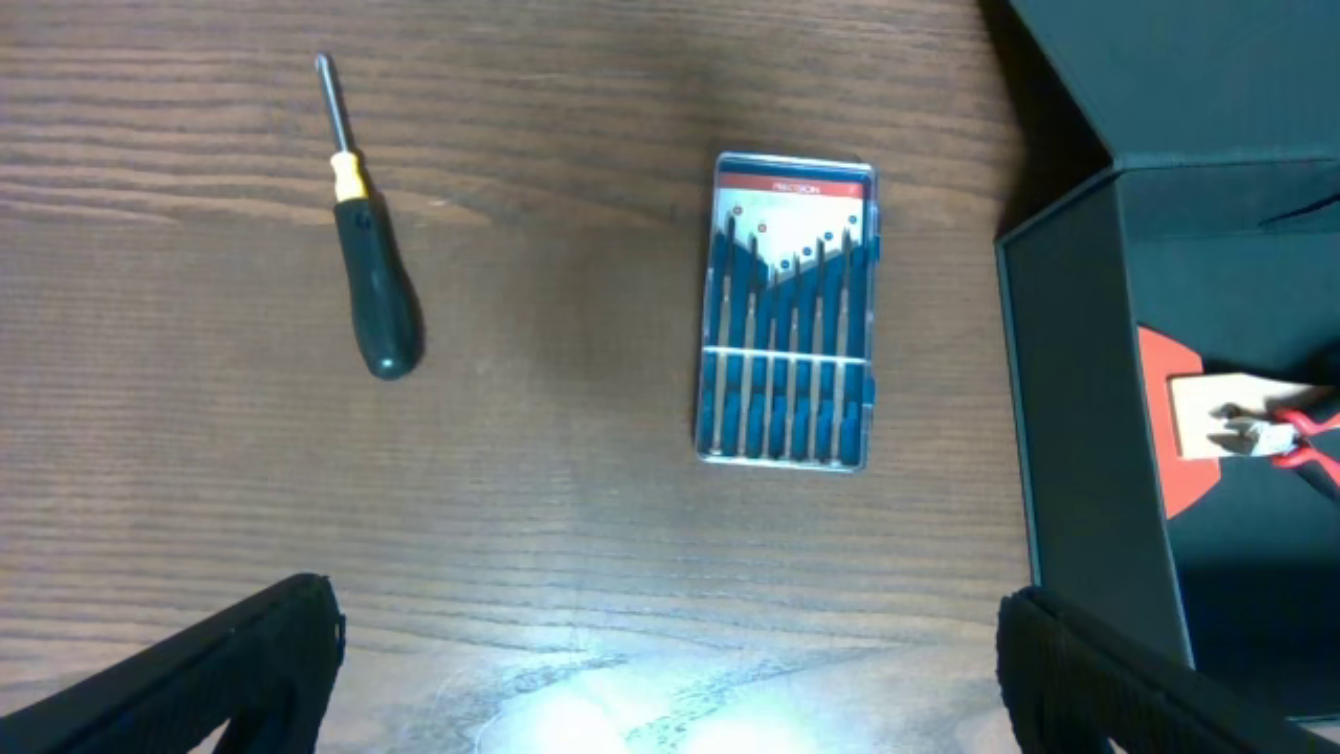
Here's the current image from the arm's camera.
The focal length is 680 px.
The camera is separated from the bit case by 29.4 cm.
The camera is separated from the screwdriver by 27.1 cm.
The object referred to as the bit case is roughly 13.4 cm long.
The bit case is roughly 7.1 cm across.
